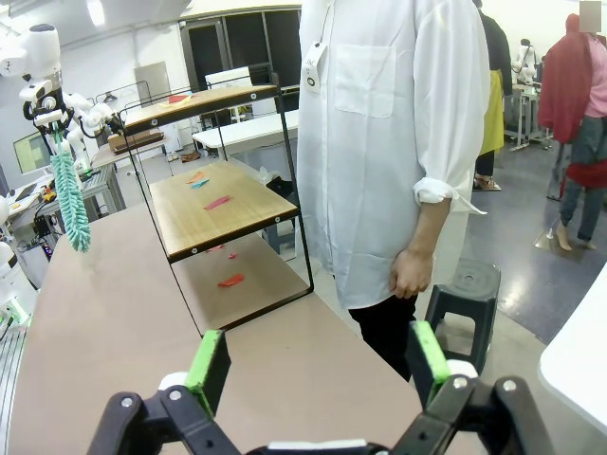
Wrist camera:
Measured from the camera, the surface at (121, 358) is 19.3 in away.
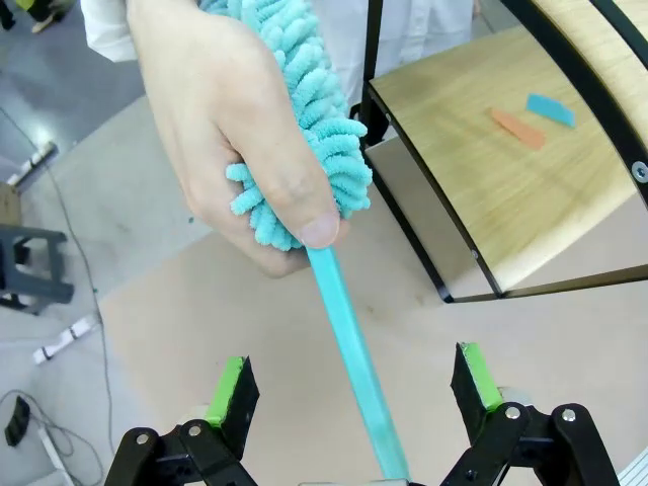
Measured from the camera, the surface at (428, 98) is 10.9 in away.
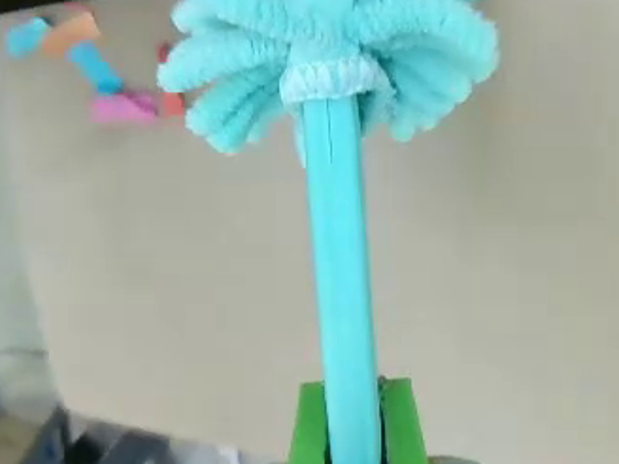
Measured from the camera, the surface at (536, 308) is 17.8 in away.
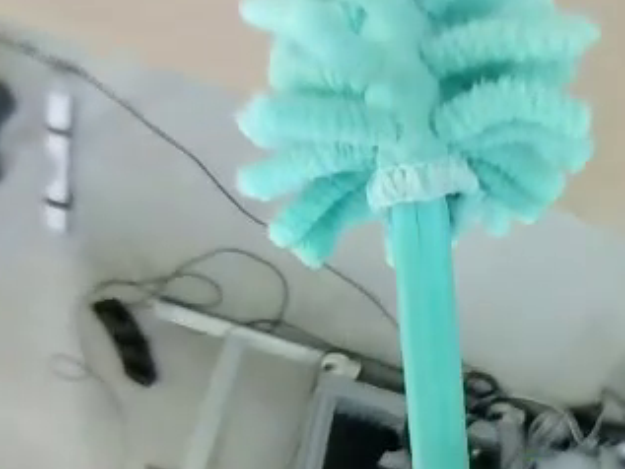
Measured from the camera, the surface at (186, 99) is 61.8 in away.
